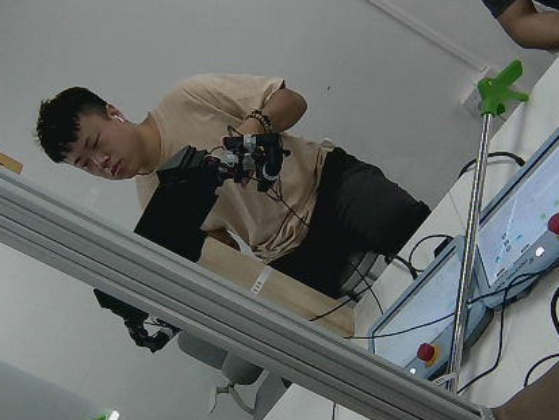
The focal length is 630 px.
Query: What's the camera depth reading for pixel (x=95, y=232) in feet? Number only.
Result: 1.9
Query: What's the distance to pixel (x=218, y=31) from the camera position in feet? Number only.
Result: 7.8
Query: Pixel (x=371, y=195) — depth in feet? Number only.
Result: 5.1
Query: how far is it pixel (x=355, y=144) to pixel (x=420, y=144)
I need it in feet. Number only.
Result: 0.9
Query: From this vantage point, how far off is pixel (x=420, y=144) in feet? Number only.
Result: 8.4
